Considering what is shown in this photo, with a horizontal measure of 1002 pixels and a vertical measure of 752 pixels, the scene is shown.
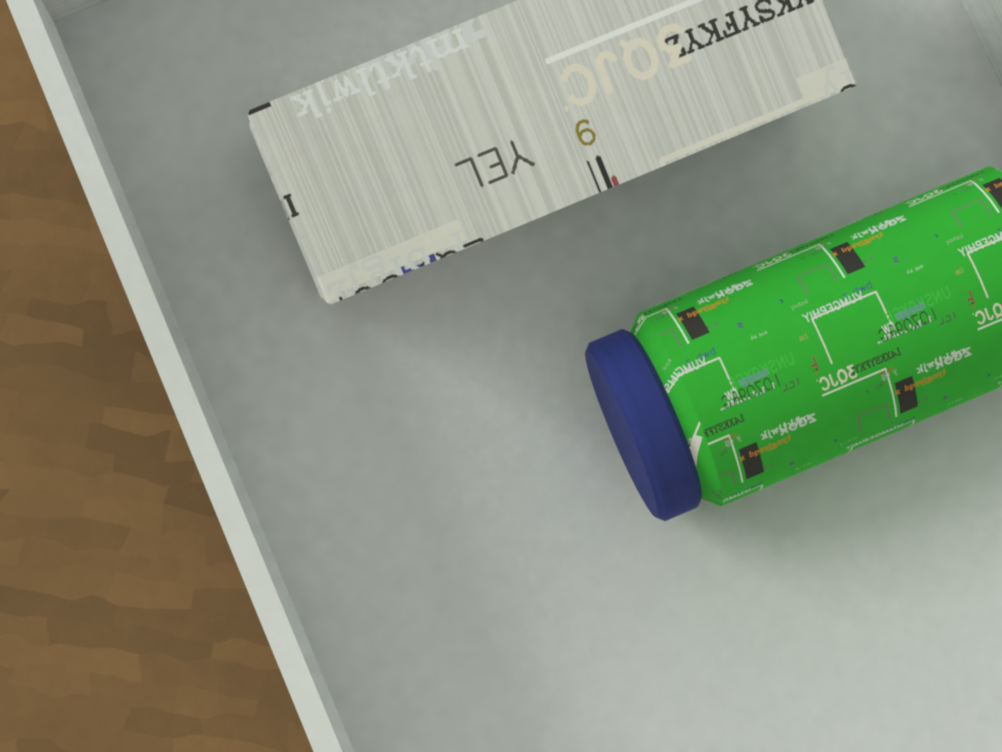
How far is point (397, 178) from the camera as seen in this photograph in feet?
2.384

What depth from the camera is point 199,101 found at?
82.6 centimetres

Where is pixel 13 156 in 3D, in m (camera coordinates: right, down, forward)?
(-0.163, -0.073, 0.826)

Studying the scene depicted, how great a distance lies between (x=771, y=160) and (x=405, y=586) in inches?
7.36

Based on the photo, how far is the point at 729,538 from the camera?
803 millimetres

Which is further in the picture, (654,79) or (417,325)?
(417,325)

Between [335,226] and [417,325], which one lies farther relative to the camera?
[417,325]

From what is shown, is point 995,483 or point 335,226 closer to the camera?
point 335,226

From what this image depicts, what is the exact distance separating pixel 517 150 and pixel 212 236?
136 millimetres

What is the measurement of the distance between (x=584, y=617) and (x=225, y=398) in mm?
138

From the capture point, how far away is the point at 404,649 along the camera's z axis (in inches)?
31.35

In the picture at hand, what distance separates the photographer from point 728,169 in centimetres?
82.3

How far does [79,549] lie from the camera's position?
0.804 metres

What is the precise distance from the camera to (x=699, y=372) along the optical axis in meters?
0.745

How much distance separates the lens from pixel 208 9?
32.73 inches

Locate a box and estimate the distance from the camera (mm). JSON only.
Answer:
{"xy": [526, 120], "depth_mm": 730}

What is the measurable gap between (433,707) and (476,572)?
0.045m

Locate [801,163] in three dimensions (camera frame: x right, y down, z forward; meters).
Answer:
(0.100, -0.071, 0.824)
